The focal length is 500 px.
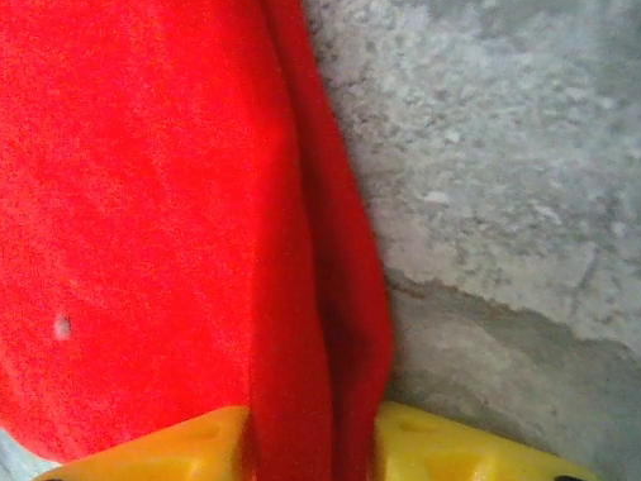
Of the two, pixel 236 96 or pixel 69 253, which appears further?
pixel 69 253

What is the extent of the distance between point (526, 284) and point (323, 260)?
1.20 inches

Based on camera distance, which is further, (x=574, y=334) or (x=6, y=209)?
(x=6, y=209)

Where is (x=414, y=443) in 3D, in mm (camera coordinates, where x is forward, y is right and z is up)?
(74, 14, -30)

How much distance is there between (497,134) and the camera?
2.57 inches

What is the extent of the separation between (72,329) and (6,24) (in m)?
0.08

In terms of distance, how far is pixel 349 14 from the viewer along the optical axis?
0.07m

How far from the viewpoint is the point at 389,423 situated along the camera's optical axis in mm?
81

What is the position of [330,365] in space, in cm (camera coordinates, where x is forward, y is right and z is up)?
(8.4, 0.2, -2.1)

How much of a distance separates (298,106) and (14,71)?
83 millimetres

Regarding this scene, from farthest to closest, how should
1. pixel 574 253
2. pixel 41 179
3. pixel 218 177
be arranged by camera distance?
pixel 41 179
pixel 218 177
pixel 574 253

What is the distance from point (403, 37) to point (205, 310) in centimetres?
6.5

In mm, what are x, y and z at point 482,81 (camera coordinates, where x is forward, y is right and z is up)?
(64, 21, 21)

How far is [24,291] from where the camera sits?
0.15m

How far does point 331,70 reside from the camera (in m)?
0.08

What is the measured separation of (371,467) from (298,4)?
77 mm

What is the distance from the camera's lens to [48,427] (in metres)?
0.17

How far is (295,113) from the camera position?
0.253ft

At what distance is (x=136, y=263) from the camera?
0.11 metres

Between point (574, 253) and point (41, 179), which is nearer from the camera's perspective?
point (574, 253)

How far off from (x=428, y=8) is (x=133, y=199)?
2.82 inches

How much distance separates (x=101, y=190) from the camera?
0.365ft

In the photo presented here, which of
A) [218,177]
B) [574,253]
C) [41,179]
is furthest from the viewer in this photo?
[41,179]
